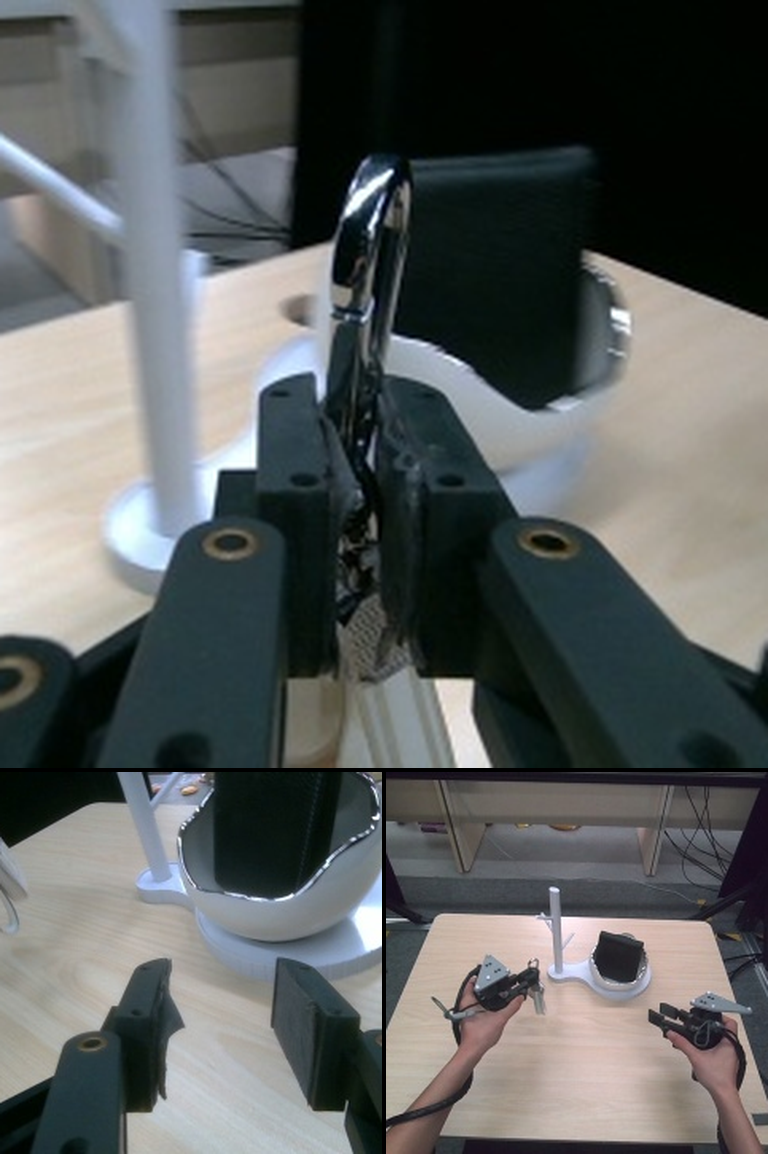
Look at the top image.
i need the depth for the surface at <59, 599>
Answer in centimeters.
24.8 cm

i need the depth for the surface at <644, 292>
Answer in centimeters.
55.3 cm

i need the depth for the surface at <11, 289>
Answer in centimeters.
157.5 cm

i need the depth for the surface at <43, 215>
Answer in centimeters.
159.8 cm

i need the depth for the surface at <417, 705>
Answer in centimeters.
9.6 cm

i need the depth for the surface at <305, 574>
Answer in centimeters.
8.0 cm

